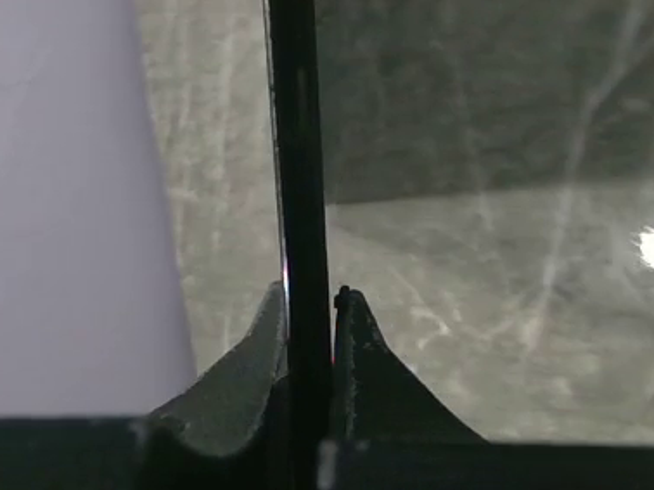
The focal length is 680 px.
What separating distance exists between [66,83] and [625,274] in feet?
1.30

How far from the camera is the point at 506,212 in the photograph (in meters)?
0.28

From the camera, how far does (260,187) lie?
0.41m

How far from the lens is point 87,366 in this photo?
51.2 centimetres

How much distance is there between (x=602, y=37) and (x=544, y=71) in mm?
26

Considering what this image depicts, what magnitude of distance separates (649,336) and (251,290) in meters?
0.26

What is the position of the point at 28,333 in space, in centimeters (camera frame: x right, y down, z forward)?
(-20.8, 6.1, 48.3)

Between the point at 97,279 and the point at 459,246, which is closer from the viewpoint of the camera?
the point at 459,246

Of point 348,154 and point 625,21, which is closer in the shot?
point 625,21

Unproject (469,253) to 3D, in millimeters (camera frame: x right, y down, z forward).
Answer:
(63, 4, 298)

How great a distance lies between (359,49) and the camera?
321 millimetres

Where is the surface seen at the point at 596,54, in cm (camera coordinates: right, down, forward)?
(9.6, -6.8, 23.3)

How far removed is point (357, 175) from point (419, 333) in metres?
0.09

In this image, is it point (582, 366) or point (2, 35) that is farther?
point (2, 35)

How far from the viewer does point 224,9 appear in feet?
1.30

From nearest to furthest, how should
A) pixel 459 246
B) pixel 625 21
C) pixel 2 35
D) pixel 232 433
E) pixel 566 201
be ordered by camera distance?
pixel 232 433 < pixel 625 21 < pixel 566 201 < pixel 459 246 < pixel 2 35

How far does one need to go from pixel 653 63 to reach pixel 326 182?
18.3 centimetres

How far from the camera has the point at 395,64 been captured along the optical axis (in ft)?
1.00

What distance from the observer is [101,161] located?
0.50m

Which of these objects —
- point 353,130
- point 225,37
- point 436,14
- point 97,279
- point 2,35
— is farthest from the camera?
point 97,279

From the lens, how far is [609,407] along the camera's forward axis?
0.26 meters

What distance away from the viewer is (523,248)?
0.28m

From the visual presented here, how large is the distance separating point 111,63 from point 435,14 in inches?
11.62
